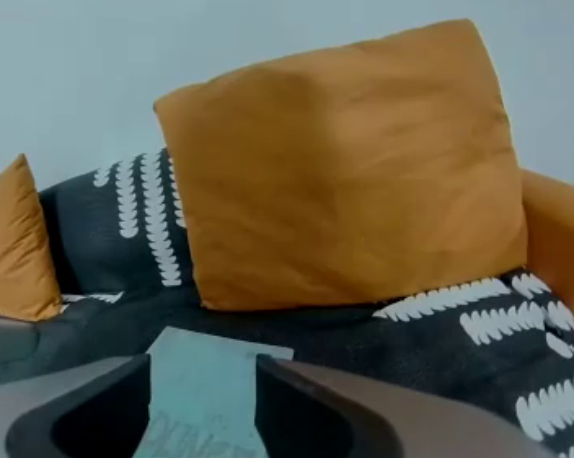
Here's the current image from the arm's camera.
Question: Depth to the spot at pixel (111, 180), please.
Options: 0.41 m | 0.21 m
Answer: 0.41 m

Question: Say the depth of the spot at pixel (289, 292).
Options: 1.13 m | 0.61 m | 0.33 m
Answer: 0.33 m

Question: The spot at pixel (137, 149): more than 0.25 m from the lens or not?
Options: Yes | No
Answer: Yes

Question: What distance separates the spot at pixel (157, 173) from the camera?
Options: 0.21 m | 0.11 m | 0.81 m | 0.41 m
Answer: 0.41 m

